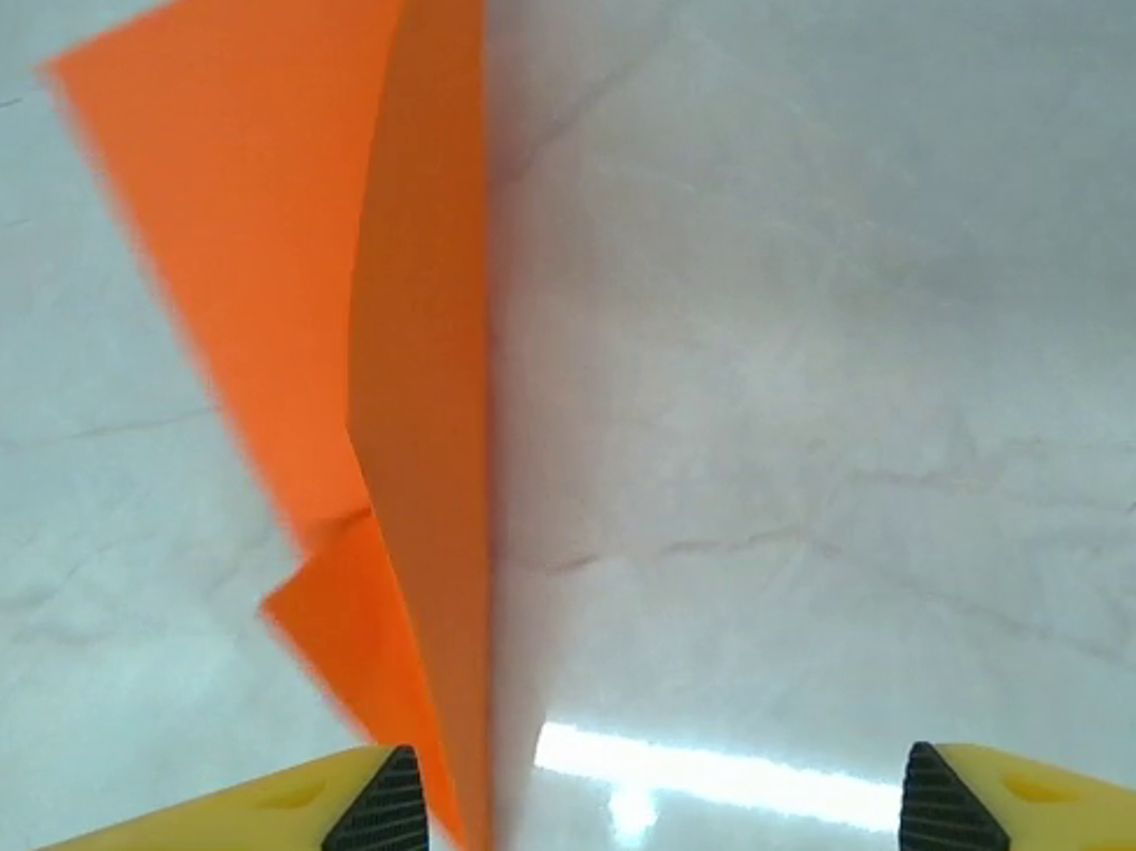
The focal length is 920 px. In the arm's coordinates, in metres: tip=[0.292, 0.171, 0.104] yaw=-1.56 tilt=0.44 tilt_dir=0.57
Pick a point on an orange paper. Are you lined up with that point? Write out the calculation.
Orange paper: pixel (281, 122)
Spot straight below the gripper: (773, 579)
Error right in the image ≈ -0.082 m
Error up in the image ≈ 0.087 m
Image right, in the arm's axes = (cos(yaw), sin(yaw)) = (cos(-1.56), sin(-1.56)) = (0.011, -1.000)
Image up, in the arm's axes = (-sin(yaw), cos(yaw)) = (1.000, 0.011)
Move = error right * image right + error up * image up = -0.082 * (0.011, -1.000) + 0.087 * (1.000, 0.011) = (0.086, 0.083) m
Target = tip + move = (0.292, 0.171) + (0.086, 0.083) = (0.378, 0.254) m
Distance to move = sqrt(0.086^2 + 0.083^2) = 0.120 m
Lined up (within 0.02 m)? 0.120 >= 0.02, so no
